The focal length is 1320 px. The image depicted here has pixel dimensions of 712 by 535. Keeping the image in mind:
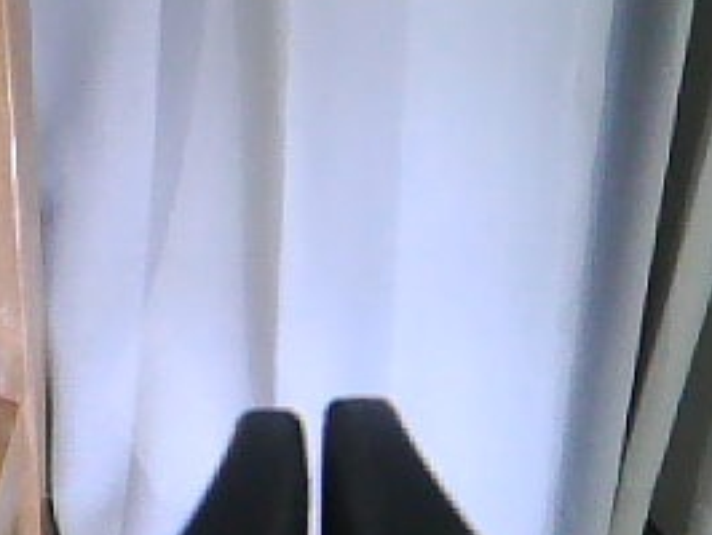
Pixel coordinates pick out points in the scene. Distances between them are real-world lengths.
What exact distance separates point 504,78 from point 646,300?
333 mm

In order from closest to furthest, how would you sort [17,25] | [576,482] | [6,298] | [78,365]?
1. [17,25]
2. [6,298]
3. [78,365]
4. [576,482]

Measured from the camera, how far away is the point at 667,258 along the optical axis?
3.791ft

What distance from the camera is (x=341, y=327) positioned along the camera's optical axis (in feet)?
3.335

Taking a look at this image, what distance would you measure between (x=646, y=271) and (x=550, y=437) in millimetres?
163

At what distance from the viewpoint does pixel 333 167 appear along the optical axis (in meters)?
0.927

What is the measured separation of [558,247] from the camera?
992 millimetres

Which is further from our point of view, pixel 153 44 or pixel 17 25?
pixel 153 44

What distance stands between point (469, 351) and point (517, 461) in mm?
128

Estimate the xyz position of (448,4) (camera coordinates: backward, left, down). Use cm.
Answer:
(-90.6, -6.4, -18.1)

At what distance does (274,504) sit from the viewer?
10.0cm

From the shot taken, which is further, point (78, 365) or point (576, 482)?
point (576, 482)

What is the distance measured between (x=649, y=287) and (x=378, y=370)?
0.934 feet

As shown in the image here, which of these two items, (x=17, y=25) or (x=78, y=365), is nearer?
(x=17, y=25)

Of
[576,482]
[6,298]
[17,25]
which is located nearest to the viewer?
[17,25]

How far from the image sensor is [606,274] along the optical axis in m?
1.141

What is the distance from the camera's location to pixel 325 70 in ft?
2.921

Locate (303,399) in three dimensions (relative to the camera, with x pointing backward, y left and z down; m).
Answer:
(-1.049, 0.041, 0.104)

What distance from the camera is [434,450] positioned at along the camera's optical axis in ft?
3.655

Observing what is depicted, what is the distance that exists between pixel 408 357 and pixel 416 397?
4.4cm

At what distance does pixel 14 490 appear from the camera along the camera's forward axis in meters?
0.928

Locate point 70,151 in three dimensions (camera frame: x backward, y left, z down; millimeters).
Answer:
(-946, 205, -83)

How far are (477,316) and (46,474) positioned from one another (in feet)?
1.202
